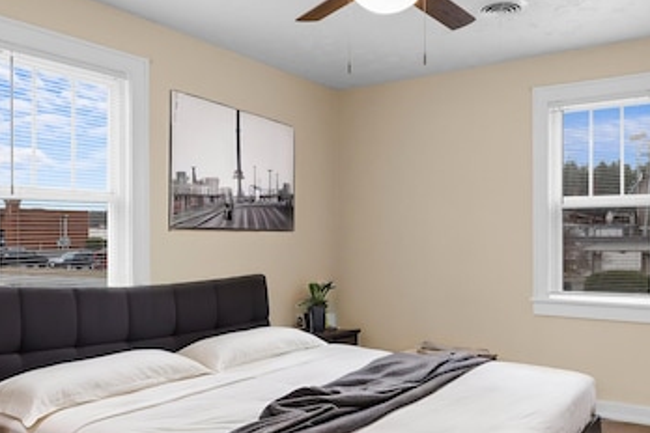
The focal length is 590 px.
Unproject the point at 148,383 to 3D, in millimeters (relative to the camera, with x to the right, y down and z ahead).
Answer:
(-872, 844, 3037)

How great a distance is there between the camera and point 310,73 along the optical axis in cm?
509

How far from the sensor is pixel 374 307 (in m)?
5.36

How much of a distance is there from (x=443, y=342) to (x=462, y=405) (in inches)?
98.6

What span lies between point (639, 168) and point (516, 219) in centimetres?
97

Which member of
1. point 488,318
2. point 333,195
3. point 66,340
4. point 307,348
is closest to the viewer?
point 66,340

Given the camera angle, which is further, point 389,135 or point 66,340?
point 389,135

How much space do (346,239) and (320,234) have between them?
284mm

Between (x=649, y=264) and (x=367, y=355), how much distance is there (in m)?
2.22

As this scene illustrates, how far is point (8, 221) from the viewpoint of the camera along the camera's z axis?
338 centimetres

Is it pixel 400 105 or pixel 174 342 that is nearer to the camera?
pixel 174 342

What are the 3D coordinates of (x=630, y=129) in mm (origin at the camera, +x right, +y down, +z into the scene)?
(2254, -639, 4165)

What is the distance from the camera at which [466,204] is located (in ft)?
15.9

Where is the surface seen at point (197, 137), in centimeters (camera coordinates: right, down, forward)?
(-87, -55, 427)

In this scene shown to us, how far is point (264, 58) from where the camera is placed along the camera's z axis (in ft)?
15.4

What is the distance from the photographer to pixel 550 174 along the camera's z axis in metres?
4.44

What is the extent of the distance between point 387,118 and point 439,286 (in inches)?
62.1

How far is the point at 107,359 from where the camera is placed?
3.13 m

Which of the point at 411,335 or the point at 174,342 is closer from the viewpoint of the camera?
the point at 174,342

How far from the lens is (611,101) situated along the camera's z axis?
4.20 m

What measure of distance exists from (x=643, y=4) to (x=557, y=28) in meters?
0.57

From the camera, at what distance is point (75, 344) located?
11.0ft

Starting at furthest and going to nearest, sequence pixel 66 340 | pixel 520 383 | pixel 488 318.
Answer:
pixel 488 318 → pixel 66 340 → pixel 520 383
